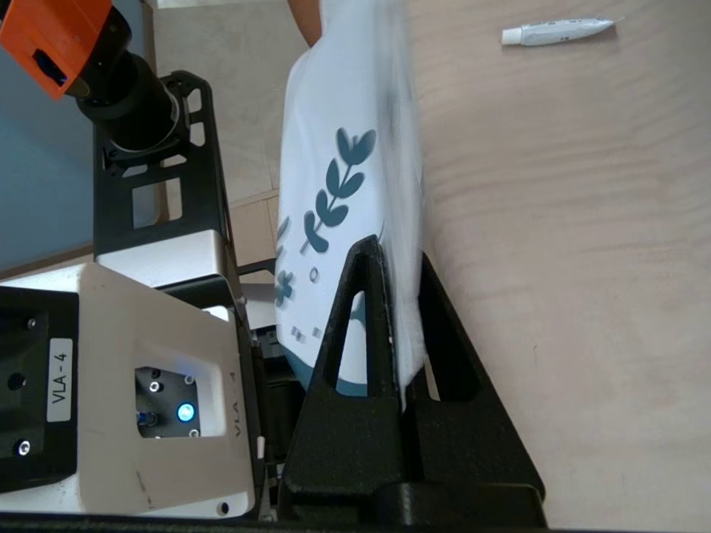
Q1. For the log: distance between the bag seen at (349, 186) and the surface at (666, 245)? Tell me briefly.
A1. Estimated: 21.7 cm.

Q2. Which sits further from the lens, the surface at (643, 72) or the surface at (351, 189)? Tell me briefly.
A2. Looks like the surface at (643, 72).

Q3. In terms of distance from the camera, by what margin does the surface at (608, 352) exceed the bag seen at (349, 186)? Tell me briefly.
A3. 11.2 cm farther.

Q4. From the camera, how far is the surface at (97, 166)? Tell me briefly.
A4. Approximately 56.8 cm.

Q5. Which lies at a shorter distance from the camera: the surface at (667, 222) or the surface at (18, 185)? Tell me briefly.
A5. Going with the surface at (667, 222).

